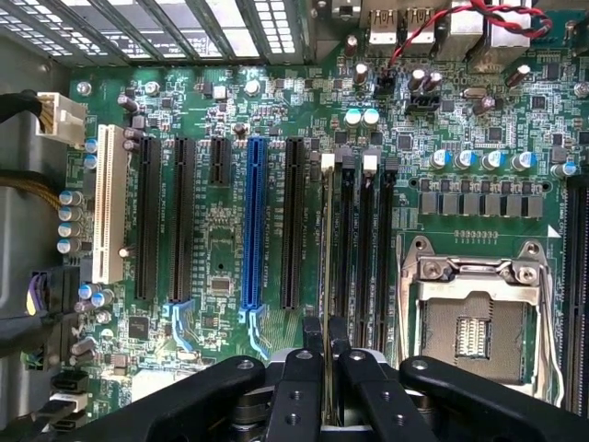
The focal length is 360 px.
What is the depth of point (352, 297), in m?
0.190
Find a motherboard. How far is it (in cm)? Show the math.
Pixel: (274, 197)
Edge pixels: (69, 223), (570, 207)
Size in pixels = sqrt((570 - 69)^2 + (223 - 207)^2) = 501 px
Actual size ≈ 26.9 cm
Depth = focal length * actual size / size in pixels = 360 * 26.9 / 501 = 19.3 cm
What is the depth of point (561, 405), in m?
0.179
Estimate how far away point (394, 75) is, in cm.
17.4
